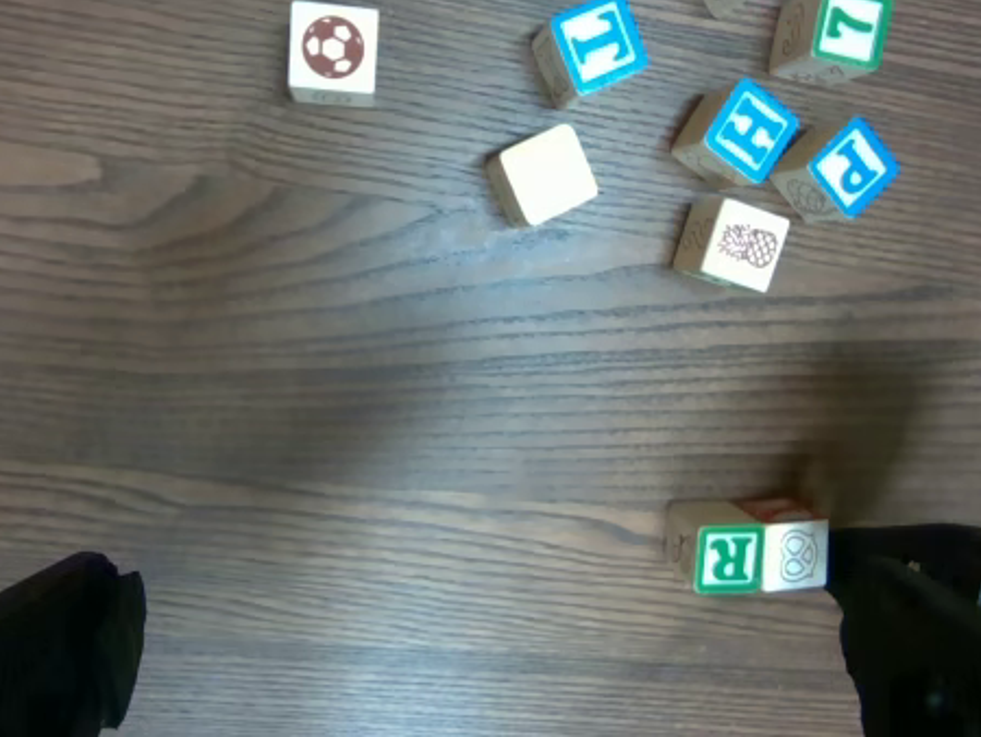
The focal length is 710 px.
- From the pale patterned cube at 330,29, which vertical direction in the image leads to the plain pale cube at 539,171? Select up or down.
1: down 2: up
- 1
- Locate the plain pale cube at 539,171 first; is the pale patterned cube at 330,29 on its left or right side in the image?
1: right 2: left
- 2
